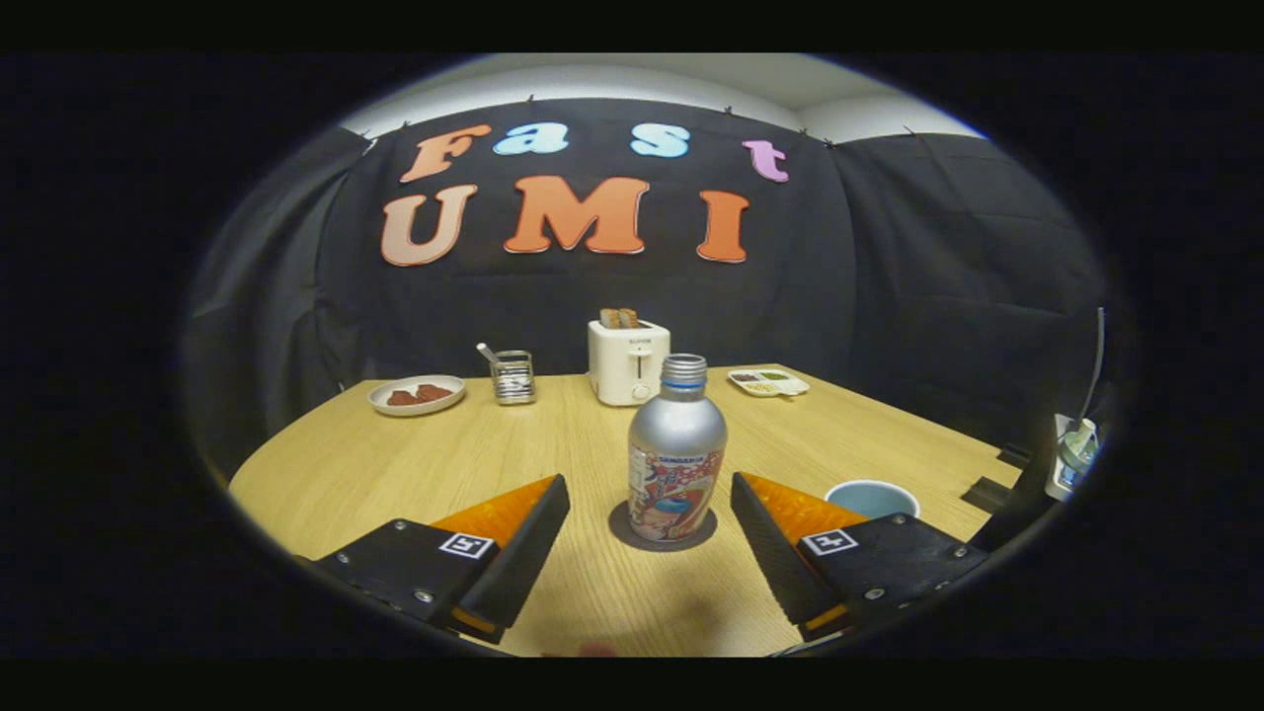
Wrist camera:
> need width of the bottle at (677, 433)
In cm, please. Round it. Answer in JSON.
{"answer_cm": 6}
